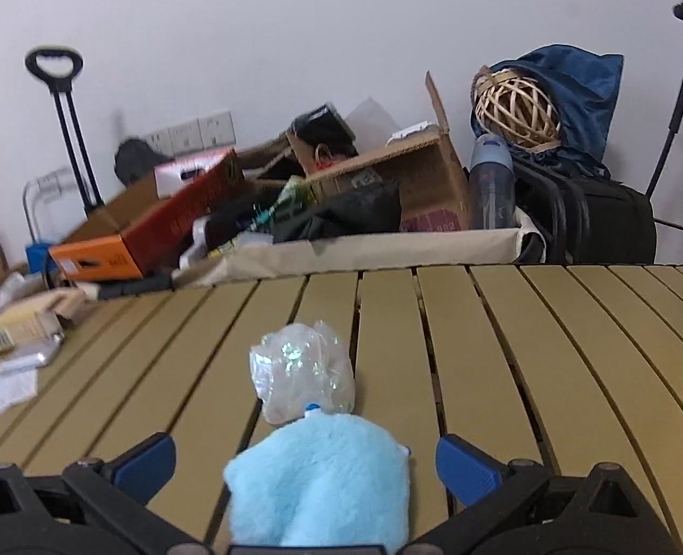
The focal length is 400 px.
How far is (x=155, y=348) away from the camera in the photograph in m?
0.35

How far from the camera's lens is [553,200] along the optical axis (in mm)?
419

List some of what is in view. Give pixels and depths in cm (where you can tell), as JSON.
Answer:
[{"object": "crumpled clear plastic ball", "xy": [303, 377]}, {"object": "fluffy light-blue wad", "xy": [319, 484], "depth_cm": 14.8}, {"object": "slatted table", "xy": [548, 363], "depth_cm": 26.0}]

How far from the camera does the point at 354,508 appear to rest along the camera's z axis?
0.450 ft

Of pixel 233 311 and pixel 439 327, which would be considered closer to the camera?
pixel 439 327

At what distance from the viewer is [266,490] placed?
0.490 feet

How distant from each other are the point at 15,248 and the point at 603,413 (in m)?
1.58

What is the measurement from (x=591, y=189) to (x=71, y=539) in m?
0.75

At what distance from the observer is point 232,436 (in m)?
0.23

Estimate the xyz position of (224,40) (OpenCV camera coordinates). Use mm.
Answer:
(-273, -609, 849)

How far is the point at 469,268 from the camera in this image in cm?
42.9

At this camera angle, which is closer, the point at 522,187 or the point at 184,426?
the point at 184,426

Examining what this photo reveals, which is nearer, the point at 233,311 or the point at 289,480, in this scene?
the point at 289,480

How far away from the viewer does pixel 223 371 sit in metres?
0.30

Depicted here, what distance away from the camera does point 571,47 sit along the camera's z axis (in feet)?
2.17

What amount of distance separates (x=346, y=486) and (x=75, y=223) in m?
1.23

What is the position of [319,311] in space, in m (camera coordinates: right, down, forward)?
(-0.020, 0.032, 0.377)

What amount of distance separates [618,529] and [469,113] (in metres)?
0.97
